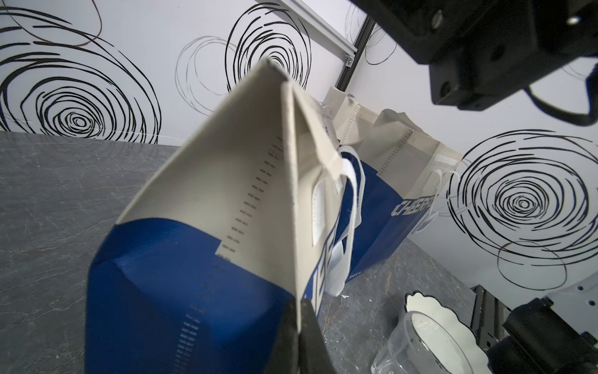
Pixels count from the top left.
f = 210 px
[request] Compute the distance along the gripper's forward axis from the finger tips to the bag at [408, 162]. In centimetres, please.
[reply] 23.1 centimetres
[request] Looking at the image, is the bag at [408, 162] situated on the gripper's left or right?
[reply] Right
